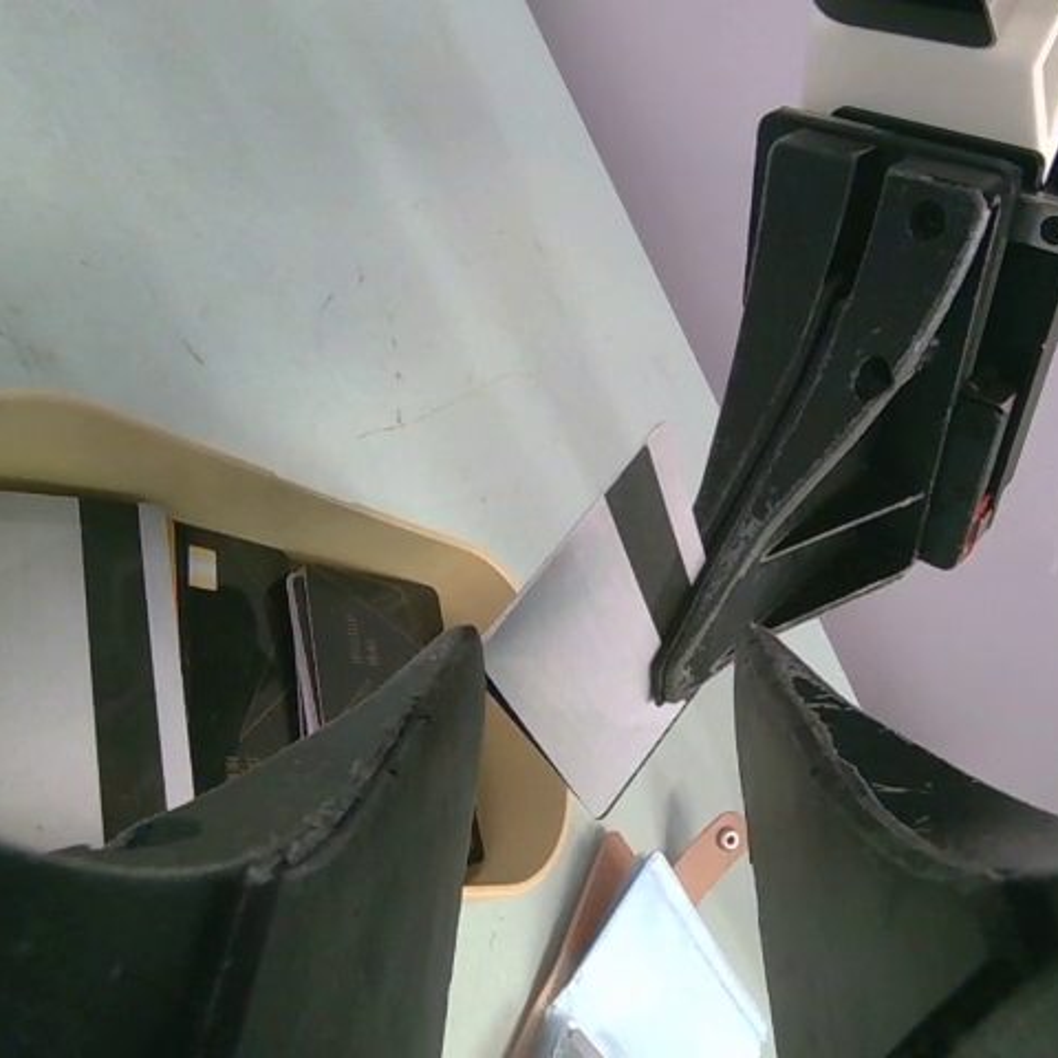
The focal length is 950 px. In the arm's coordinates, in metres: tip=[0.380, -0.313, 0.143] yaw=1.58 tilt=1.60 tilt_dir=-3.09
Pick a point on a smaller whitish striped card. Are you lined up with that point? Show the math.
Smaller whitish striped card: pixel (569, 649)
Going straight down, the gripper lands at: (110, 852)
Offset right in the picture ≈ 0.016 m
Offset up in the picture ≈ 0.017 m
Picture right, in the arm's axes = (cos(yaw), sin(yaw)) = (cos(1.58), sin(1.58)) = (-0.009, 1.000)
Picture up, in the arm's axes = (-sin(yaw), cos(yaw)) = (-1.000, -0.009)
Move = offset right * picture right + offset up * picture up = 0.016 * (-0.009, 1.000) + 0.017 * (-1.000, -0.009) = (-0.017, 0.016) m
Goal = tip + move = (0.380, -0.313) + (-0.017, 0.016) = (0.363, -0.297) m
Length of the move = sqrt((-0.017)^2 + 0.016^2) = 0.023 m
Lined up (within 0.02 m)? 0.023 >= 0.02, so no
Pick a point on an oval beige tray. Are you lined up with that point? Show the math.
Oval beige tray: pixel (18, 439)
Going straight down, the gripper lands at: (110, 852)
Offset right in the picture ≈ -0.064 m
Offset up in the picture ≈ 0.056 m
Picture right, in the arm's axes = (cos(yaw), sin(yaw)) = (cos(1.58), sin(1.58)) = (-0.009, 1.000)
Picture up, in the arm's axes = (-sin(yaw), cos(yaw)) = (-1.000, -0.009)
Move = offset right * picture right + offset up * picture up = -0.064 * (-0.009, 1.000) + 0.056 * (-1.000, -0.009) = (-0.055, -0.065) m
Goal = tip + move = (0.380, -0.313) + (-0.055, -0.065) = (0.325, -0.378) m
Length of the move = sqrt((-0.055)^2 + (-0.065)^2) = 0.085 m
Lined up (within 0.02 m)? 0.085 >= 0.02, so no
